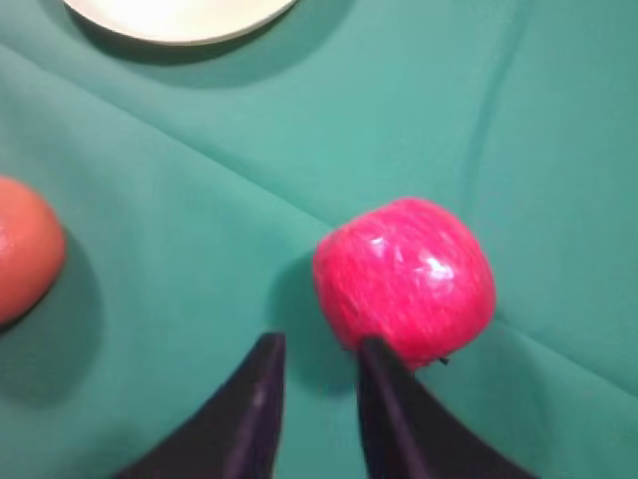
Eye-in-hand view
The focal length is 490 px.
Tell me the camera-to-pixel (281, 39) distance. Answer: 32.8cm
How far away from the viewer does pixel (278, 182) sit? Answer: 30.4cm
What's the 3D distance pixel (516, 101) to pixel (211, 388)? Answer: 29.5cm
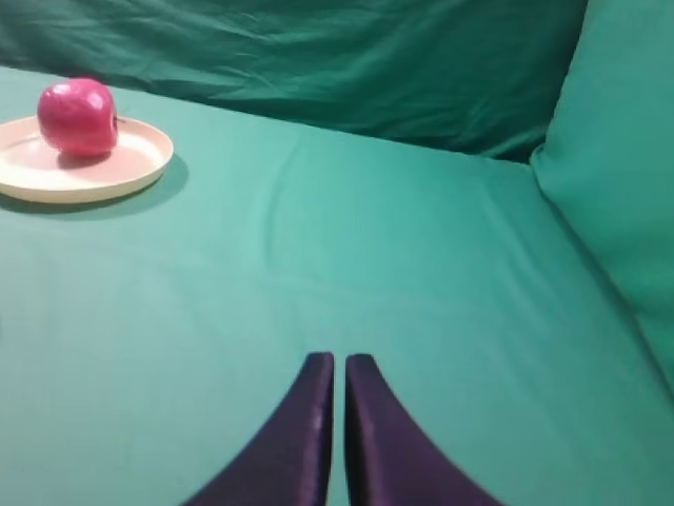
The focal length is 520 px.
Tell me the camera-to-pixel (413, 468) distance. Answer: 7.4cm
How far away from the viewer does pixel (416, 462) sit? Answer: 7.6cm
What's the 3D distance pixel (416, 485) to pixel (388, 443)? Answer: 1.1cm
